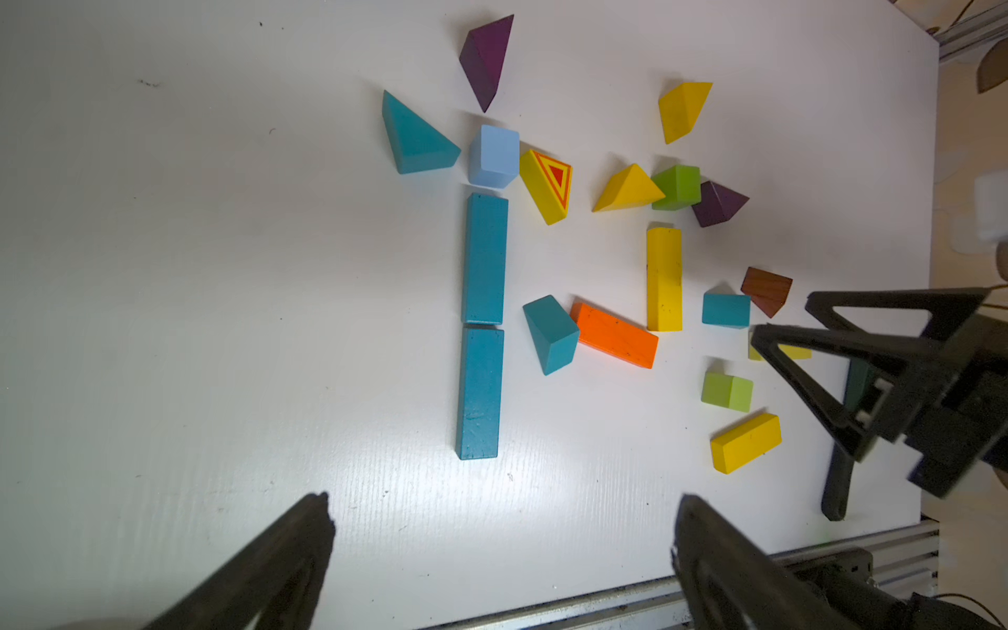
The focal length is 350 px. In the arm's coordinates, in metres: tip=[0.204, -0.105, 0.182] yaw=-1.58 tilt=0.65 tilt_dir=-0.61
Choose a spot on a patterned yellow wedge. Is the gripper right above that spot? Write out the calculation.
Patterned yellow wedge: at (547, 185)
Going straight down, the gripper lands at: (409, 401)
Error right in the picture ≈ 0.096 m
Error up in the picture ≈ 0.150 m
Picture right, in the arm's axes = (cos(yaw), sin(yaw)) = (cos(-1.58), sin(-1.58)) = (-0.009, -1.000)
Picture up, in the arm's axes = (-sin(yaw), cos(yaw)) = (1.000, -0.009)
Move = error right × picture right + error up × picture up = 0.096 × (-0.009, -1.000) + 0.150 × (1.000, -0.009) = (0.149, -0.097) m
Goal = tip + move = (0.204, -0.105) + (0.149, -0.097) = (0.353, -0.202) m
Distance to move = √(0.149² + (-0.097)²) = 0.178 m
Lined up (within 0.02 m)? 0.178 ≥ 0.02, so no
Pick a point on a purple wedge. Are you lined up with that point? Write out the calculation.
Purple wedge: at (486, 59)
Going straight down, the gripper lands at: (409, 401)
Error right in the picture ≈ 0.045 m
Error up in the picture ≈ 0.225 m
Picture right, in the arm's axes = (cos(yaw), sin(yaw)) = (cos(-1.58), sin(-1.58)) = (-0.009, -1.000)
Picture up, in the arm's axes = (-sin(yaw), cos(yaw)) = (1.000, -0.009)
Move = error right × picture right + error up × picture up = 0.045 × (-0.009, -1.000) + 0.225 × (1.000, -0.009) = (0.225, -0.047) m
Goal = tip + move = (0.204, -0.105) + (0.225, -0.047) = (0.429, -0.152) m
Distance to move = √(0.225² + (-0.047)²) = 0.230 m
Lined up (within 0.02 m)? 0.230 ≥ 0.02, so no
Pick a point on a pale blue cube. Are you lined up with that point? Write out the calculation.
Pale blue cube: at (494, 156)
Going straight down, the gripper lands at: (409, 401)
Error right in the picture ≈ 0.052 m
Error up in the picture ≈ 0.161 m
Picture right, in the arm's axes = (cos(yaw), sin(yaw)) = (cos(-1.58), sin(-1.58)) = (-0.009, -1.000)
Picture up, in the arm's axes = (-sin(yaw), cos(yaw)) = (1.000, -0.009)
Move = error right × picture right + error up × picture up = 0.052 × (-0.009, -1.000) + 0.161 × (1.000, -0.009) = (0.161, -0.053) m
Goal = tip + move = (0.204, -0.105) + (0.161, -0.053) = (0.365, -0.158) m
Distance to move = √(0.161² + (-0.053)²) = 0.169 m
Lined up (within 0.02 m)? 0.169 ≥ 0.02, so no
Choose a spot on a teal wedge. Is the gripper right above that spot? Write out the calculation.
Teal wedge: at (416, 137)
Going straight down, the gripper lands at: (409, 401)
Error right in the picture ≈ -0.003 m
Error up in the picture ≈ 0.164 m
Picture right, in the arm's axes = (cos(yaw), sin(yaw)) = (cos(-1.58), sin(-1.58)) = (-0.009, -1.000)
Picture up, in the arm's axes = (-sin(yaw), cos(yaw)) = (1.000, -0.009)
Move = error right × picture right + error up × picture up = -0.003 × (-0.009, -1.000) + 0.164 × (1.000, -0.009) = (0.164, 0.002) m
Goal = tip + move = (0.204, -0.105) + (0.164, 0.002) = (0.368, -0.103) m
Distance to move = √(0.164² + 0.002²) = 0.164 m
Lined up (within 0.02 m)? 0.164 ≥ 0.02, so no
